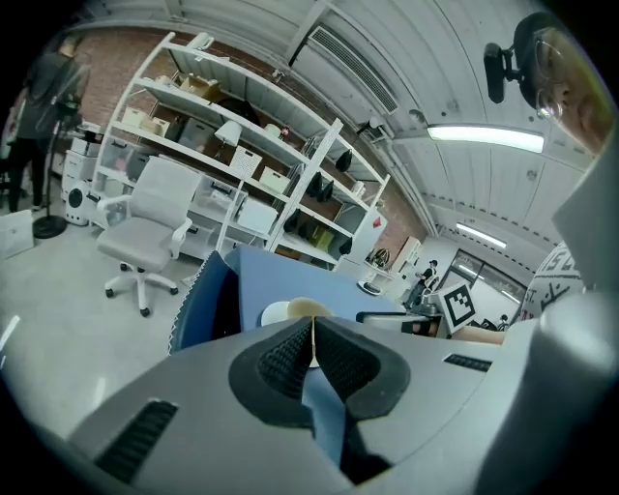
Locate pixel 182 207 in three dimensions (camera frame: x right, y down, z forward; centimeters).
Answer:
(-87.3, -25.7, 79.4)

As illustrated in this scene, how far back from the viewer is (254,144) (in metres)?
1.43

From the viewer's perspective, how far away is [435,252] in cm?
373.7

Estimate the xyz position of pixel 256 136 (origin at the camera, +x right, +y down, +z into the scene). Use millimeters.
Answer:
(-485, -985, 1106)

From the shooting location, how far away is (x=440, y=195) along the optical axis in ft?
8.21

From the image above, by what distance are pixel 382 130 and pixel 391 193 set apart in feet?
4.67

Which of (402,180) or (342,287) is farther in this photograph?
(402,180)

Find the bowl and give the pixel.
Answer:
(307, 309)

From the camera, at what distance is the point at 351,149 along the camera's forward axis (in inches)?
53.49

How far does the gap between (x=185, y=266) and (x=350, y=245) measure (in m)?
1.85

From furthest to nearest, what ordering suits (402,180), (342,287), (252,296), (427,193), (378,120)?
1. (427,193)
2. (402,180)
3. (378,120)
4. (342,287)
5. (252,296)

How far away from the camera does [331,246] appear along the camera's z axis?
2119 mm

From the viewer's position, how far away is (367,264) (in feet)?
7.94

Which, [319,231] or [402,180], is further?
[402,180]

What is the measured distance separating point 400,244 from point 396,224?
738 millimetres

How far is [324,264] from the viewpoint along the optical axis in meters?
2.16

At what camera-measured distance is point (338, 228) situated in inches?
68.25

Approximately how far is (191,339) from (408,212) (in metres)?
4.11
